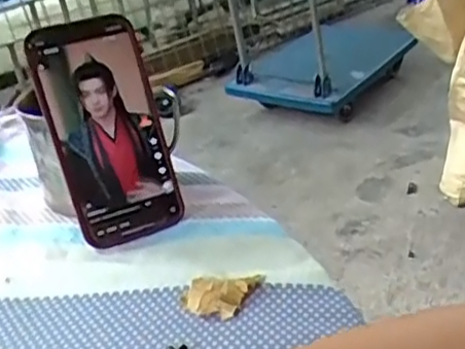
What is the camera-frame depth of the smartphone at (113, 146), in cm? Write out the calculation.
Opposite edges: (71, 21), (134, 240)
Actual size across the view ≈ 16.4 cm
Size in the image = √((134 - 71)² + (240 - 21)²) = 228 px
Focal length ≈ 660 px
Depth = focal length × actual size / size in the image = 660 × 16.4 / 228 = 47.5 cm
